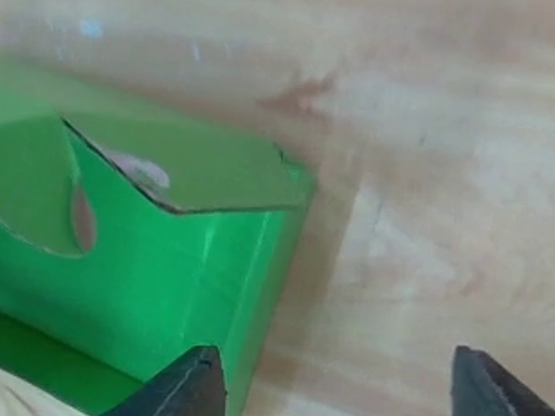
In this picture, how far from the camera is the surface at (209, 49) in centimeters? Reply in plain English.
From where the picture was taken, the surface at (209, 49) is about 23.2 centimeters away.
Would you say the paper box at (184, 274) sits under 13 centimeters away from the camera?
no
